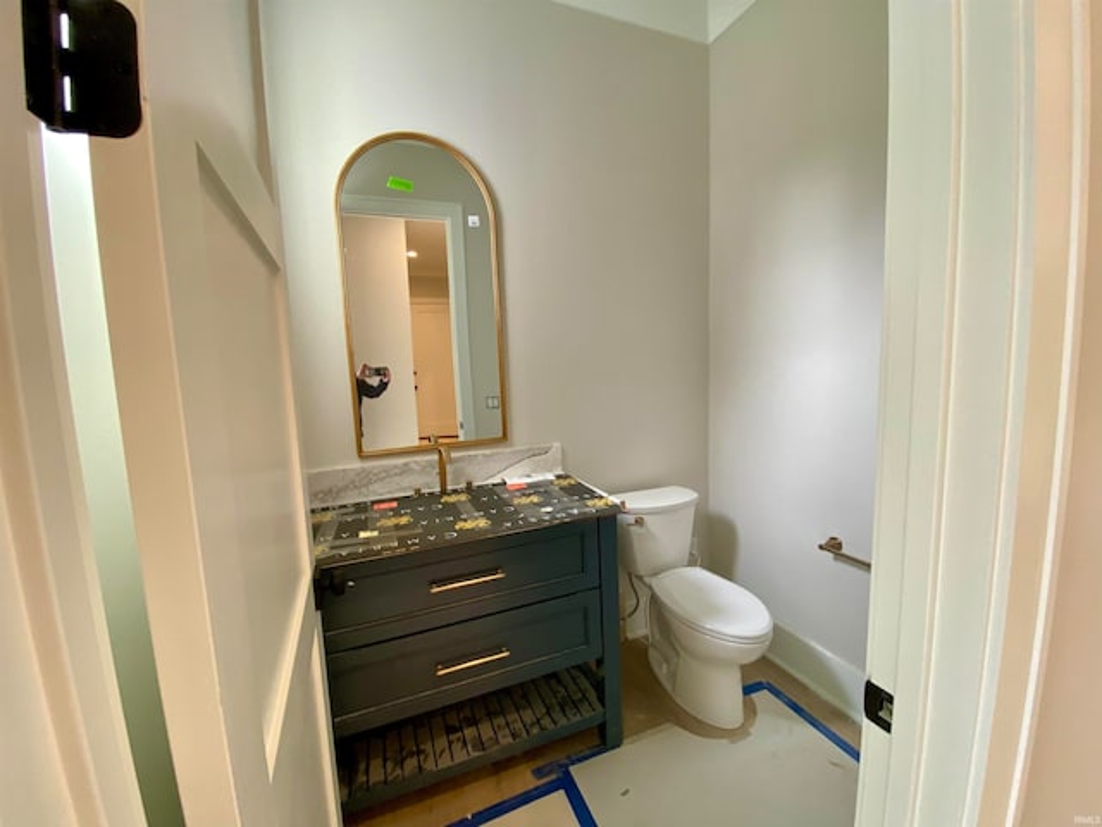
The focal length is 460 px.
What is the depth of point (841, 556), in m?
1.648
